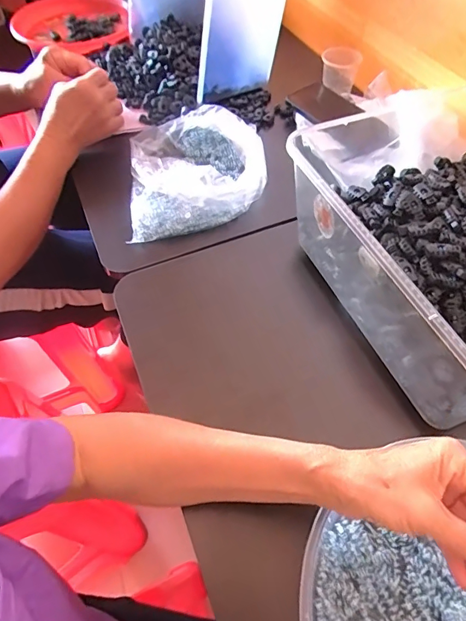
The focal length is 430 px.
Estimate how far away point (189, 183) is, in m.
0.550
